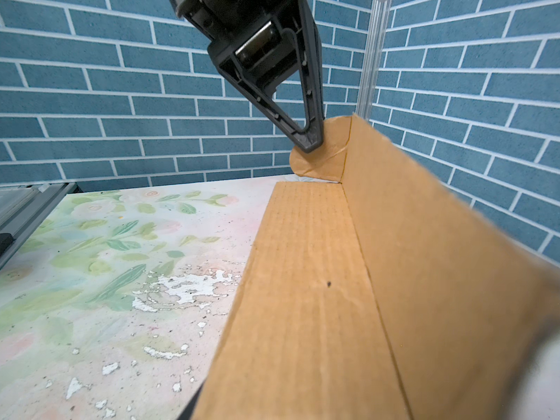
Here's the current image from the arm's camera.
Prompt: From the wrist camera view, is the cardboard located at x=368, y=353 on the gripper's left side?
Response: no

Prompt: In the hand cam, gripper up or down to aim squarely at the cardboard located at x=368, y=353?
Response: up

